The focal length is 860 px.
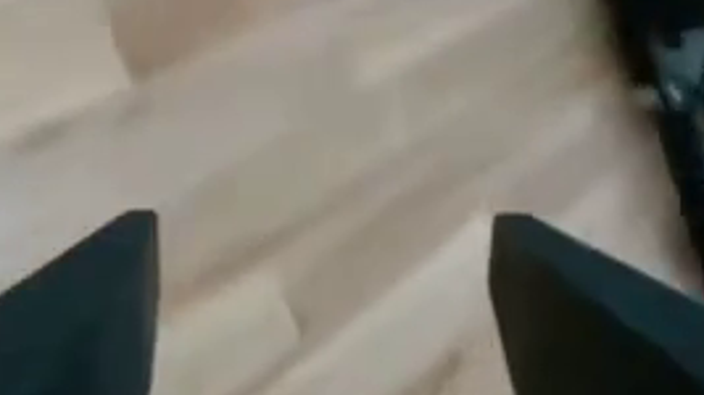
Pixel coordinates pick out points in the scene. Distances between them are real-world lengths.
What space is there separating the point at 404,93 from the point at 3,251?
0.713ft

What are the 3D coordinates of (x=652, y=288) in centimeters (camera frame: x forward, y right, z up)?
(8.7, 2.8, -0.8)

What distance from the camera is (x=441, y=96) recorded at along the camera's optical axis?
44.6cm

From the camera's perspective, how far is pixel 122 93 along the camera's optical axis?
0.309 metres

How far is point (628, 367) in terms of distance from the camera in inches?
2.99

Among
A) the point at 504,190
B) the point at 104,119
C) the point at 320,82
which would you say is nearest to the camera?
the point at 104,119

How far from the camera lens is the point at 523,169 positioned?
49.5cm

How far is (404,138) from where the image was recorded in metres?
0.423

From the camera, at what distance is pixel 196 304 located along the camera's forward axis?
1.087ft

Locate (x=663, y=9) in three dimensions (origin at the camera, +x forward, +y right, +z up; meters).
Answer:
(0.579, 0.202, 0.125)

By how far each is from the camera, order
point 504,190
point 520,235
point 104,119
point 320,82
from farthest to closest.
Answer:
1. point 504,190
2. point 320,82
3. point 104,119
4. point 520,235

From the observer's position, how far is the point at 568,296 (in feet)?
0.279

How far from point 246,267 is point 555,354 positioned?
0.882ft

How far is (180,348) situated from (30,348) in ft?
0.870

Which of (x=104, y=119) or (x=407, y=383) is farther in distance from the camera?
(x=407, y=383)

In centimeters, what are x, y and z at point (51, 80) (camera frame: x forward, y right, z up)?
(28.9, -10.6, 4.1)

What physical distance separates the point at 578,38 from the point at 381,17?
18.4 centimetres

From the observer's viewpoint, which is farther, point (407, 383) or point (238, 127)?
point (407, 383)

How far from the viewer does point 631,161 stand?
0.585m

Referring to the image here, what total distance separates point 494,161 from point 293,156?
14.5cm

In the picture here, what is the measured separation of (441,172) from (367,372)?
109 millimetres

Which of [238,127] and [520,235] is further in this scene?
[238,127]

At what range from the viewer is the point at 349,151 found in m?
0.395
